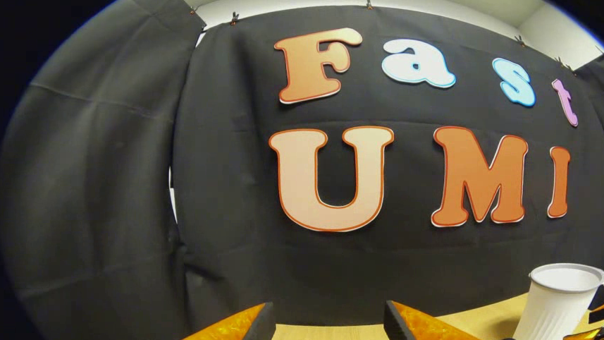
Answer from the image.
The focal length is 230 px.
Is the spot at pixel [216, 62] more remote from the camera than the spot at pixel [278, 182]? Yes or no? Yes
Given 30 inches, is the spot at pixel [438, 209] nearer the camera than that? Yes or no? Yes
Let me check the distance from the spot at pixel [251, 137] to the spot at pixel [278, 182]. Roughly 7 inches
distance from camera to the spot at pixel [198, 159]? Roughly 23 inches
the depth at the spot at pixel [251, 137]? Roughly 26 inches
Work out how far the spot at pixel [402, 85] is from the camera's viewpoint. Roughly 24 inches
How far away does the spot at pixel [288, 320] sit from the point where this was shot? Roughly 21 inches
